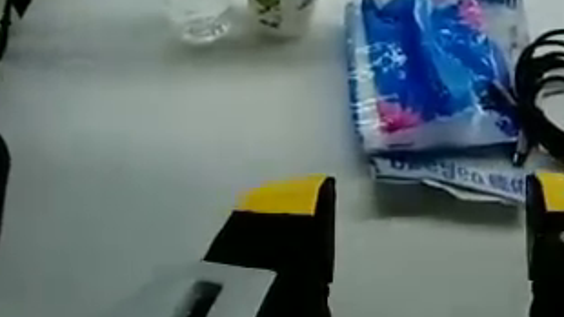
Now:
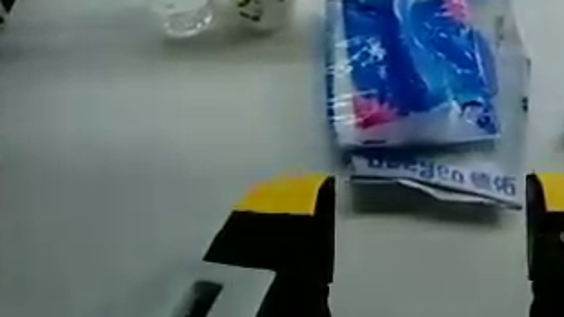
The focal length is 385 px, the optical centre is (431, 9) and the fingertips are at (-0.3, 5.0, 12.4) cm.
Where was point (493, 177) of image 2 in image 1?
[510, 179]
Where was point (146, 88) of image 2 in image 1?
[165, 93]
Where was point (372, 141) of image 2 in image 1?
[398, 144]
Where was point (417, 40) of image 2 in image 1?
[439, 47]
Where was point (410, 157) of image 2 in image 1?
[431, 159]
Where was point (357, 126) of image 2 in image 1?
[382, 130]
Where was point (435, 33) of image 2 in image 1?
[454, 40]
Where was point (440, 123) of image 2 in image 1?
[463, 127]
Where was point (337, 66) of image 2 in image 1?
[359, 71]
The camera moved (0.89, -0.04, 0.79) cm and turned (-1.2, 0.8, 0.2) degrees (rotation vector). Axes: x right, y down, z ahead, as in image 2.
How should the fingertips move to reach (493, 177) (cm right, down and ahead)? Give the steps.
In image 1: (510, 179)
Lens distortion: too large to triangulate
Depth by eye ≈ 21.5 cm
Right of the camera ≈ 3.8 cm
Down from the camera ≈ 10.2 cm
Offset = (right, down, depth) - fingertips = (3.8, 10.2, 21.5) - (-0.3, 5.0, 12.4) = (4.1, 5.2, 9.1) cm
Would the fingertips close on that exact spot? no
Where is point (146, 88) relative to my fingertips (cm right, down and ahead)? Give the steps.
In image 1: (165, 93)
Lens distortion: too large to triangulate
Depth by eye ≈ 21.0 cm
Right of the camera ≈ -19.9 cm
Down from the camera ≈ 5.5 cm
Offset = (right, down, depth) - fingertips = (-19.9, 5.5, 21.0) - (-0.3, 5.0, 12.4) = (-19.6, 0.5, 8.6) cm
Would the fingertips close on that exact spot? no
